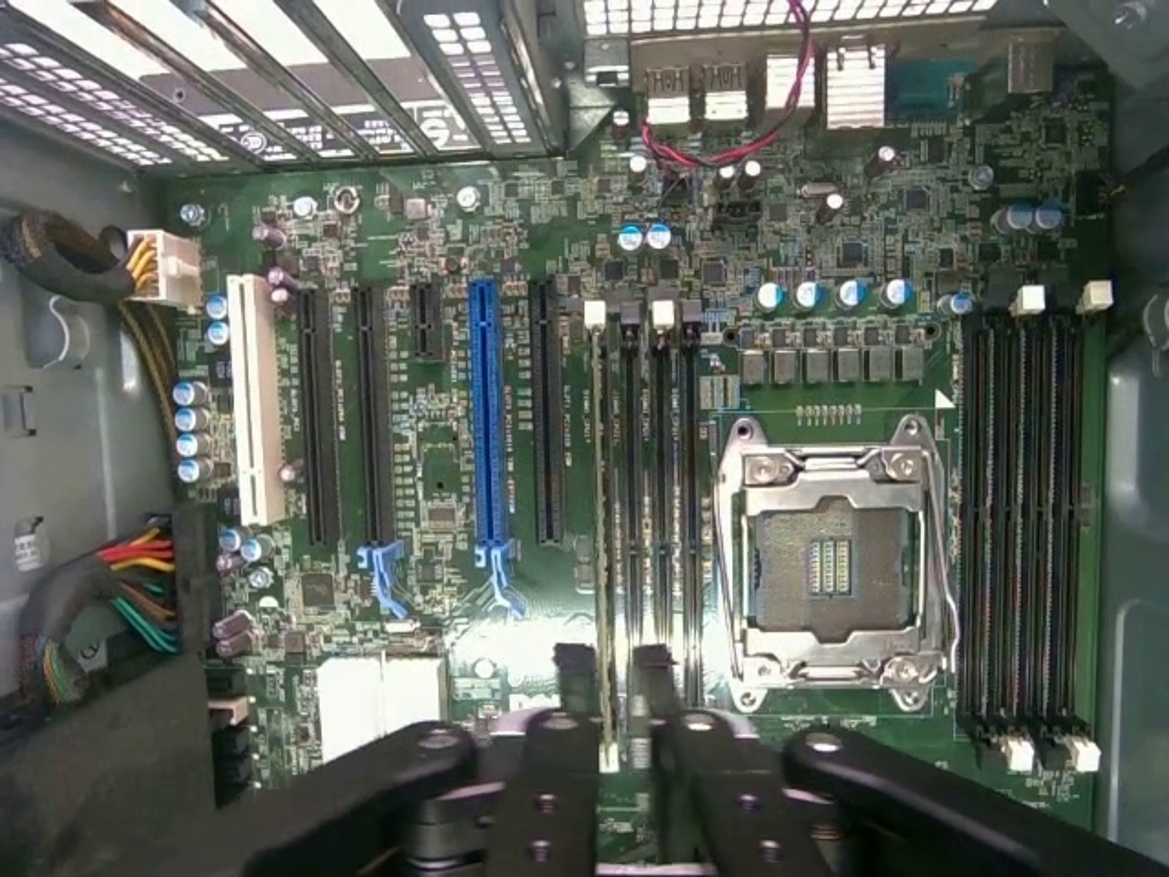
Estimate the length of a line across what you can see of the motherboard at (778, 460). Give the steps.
Real size: about 31.3 cm
Endpoints: (209, 502), (1100, 437)
Apparent size = sqrt((1100 - 209)^2 + (502 - 437)^2) = 893 px
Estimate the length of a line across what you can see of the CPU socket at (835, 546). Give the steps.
Real size: about 8.3 cm
Endpoints: (834, 447), (837, 686)
Apparent size = sqrt((837 - 834)^2 + (686 - 447)^2) = 239 px
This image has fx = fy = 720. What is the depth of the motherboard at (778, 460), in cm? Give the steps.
Distance from the camera = focal length * real size / apparent size = 720 * 31.3 / 893 = 25.2 cm
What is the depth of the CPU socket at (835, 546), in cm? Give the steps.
Distance from the camera = focal length * real size / apparent size = 720 * 8.3 / 239 = 25.0 cm
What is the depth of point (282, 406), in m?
0.258
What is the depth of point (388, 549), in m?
0.249
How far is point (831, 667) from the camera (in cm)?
24.8
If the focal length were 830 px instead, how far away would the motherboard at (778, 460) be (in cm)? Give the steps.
Distance from the camera = focal length * real size / apparent size = 830 * 31.3 / 893 = 29.1 cm
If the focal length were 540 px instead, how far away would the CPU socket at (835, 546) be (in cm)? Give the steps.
Distance from the camera = focal length * real size / apparent size = 540 * 8.3 / 239 = 18.8 cm
